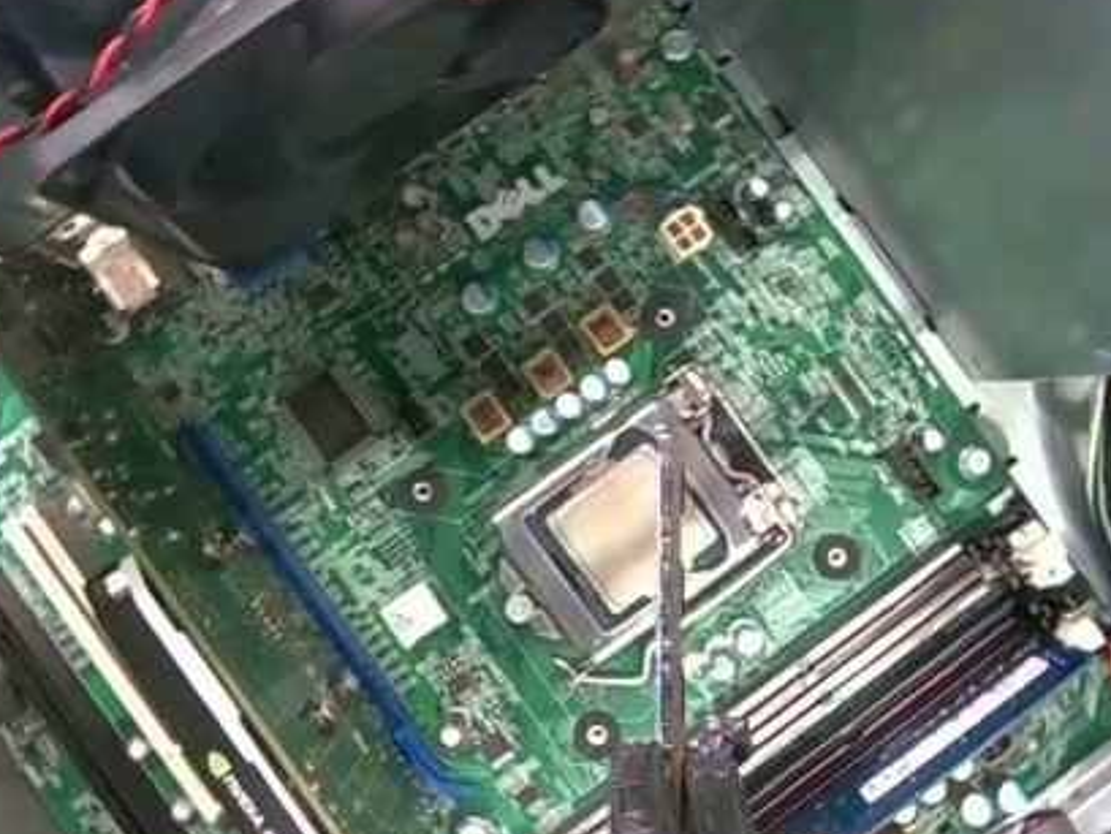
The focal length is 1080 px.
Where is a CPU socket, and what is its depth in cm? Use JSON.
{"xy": [585, 528], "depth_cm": 26.7}
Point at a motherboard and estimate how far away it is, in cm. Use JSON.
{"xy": [289, 544], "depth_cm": 26.4}
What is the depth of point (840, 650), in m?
0.27
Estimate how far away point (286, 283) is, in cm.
27.2
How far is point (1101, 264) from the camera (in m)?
0.19
